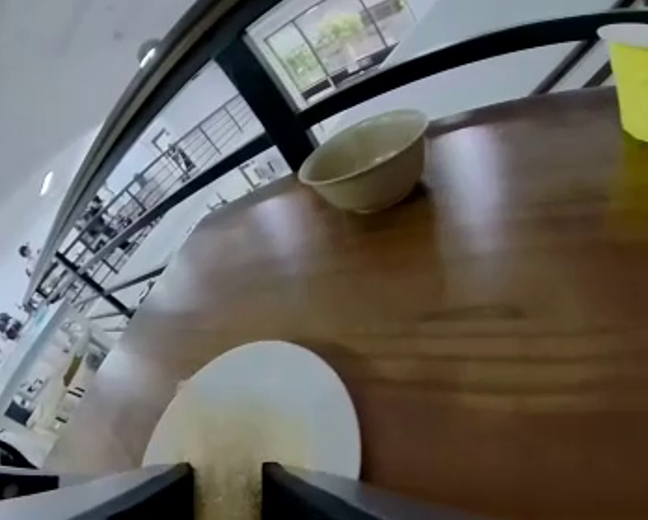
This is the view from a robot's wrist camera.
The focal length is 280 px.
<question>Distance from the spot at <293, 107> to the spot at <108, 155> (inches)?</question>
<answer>18 inches</answer>
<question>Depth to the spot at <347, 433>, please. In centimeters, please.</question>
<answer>12 centimeters</answer>
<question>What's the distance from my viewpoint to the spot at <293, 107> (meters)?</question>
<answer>0.45 meters</answer>
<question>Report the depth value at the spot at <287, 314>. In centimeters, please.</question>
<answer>21 centimeters</answer>
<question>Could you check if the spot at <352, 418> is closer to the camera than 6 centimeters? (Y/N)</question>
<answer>N</answer>
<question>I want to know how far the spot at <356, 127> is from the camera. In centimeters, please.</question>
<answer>29 centimeters</answer>
